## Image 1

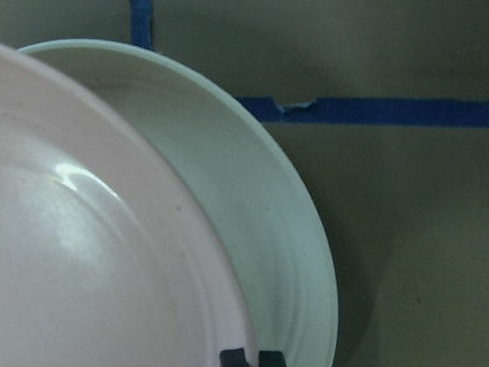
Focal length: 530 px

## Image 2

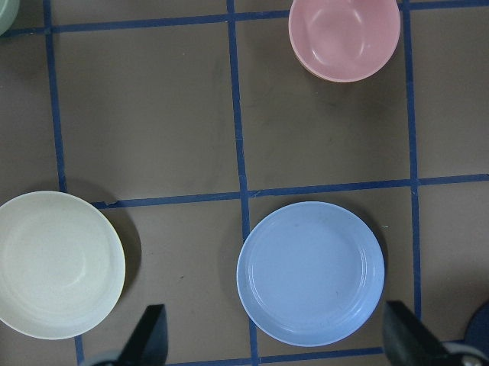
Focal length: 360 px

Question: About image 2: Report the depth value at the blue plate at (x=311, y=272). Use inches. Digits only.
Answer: 19.6

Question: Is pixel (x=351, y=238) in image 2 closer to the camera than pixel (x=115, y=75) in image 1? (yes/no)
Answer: No.

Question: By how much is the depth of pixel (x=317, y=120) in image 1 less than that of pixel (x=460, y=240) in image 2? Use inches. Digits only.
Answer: 11.7

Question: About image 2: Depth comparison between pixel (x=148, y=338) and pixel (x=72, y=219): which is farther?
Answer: pixel (x=72, y=219)

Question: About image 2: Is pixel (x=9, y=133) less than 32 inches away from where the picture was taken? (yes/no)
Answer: Yes.

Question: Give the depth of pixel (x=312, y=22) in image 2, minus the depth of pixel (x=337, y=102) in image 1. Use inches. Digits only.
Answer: 10.5

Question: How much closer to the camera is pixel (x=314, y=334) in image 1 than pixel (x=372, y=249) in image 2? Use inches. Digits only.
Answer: 11.4

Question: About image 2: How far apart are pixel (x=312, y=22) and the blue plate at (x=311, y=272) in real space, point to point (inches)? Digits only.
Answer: 13.4

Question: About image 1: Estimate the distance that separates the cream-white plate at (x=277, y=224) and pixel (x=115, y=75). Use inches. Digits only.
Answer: 3.3

